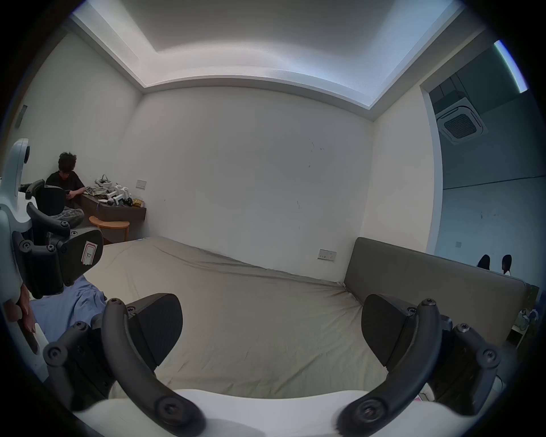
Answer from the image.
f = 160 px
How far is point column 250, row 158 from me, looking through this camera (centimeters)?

146.7 centimeters

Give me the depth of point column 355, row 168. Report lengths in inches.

57.6 inches

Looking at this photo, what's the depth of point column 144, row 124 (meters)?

1.451 meters

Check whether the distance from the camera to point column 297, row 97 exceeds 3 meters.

No

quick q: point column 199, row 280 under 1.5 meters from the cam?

Yes

